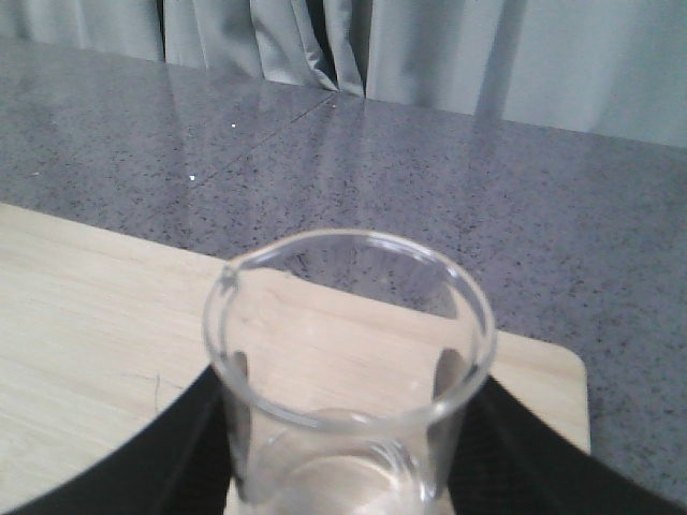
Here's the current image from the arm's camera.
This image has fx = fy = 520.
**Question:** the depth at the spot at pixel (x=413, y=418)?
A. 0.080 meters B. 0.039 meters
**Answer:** A.

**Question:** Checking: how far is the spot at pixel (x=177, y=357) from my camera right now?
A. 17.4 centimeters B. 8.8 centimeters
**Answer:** A.

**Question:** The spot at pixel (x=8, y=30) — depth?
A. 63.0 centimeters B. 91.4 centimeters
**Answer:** A.

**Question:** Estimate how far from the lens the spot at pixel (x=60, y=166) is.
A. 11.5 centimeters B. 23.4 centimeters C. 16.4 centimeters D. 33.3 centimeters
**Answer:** D.

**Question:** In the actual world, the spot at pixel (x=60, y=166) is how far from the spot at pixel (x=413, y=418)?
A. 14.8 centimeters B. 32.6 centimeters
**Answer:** B.

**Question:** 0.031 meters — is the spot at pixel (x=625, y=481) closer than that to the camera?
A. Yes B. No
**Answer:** B.

